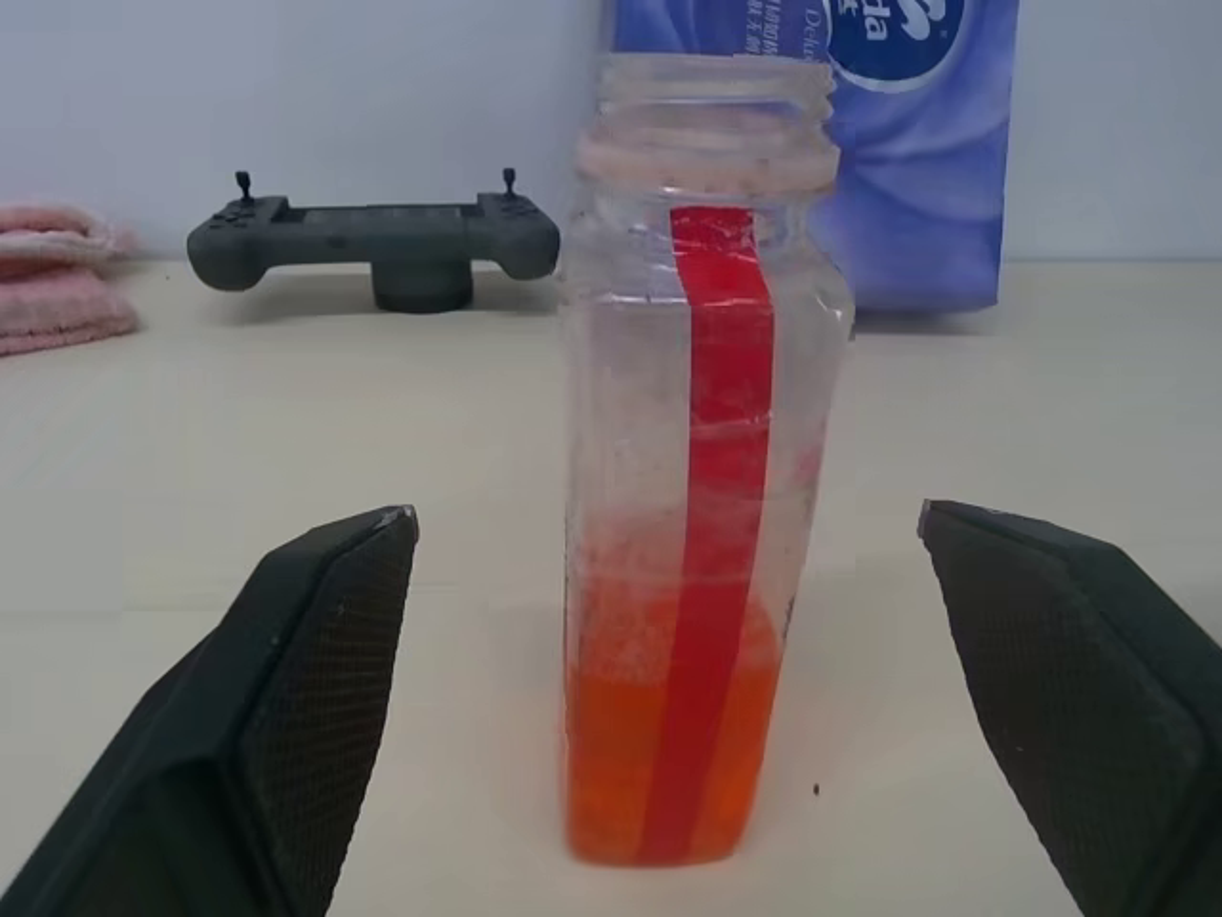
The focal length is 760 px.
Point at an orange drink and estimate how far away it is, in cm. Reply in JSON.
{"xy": [667, 757], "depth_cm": 15.3}
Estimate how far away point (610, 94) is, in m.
0.12
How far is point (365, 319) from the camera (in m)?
0.47
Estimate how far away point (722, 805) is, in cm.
16.3
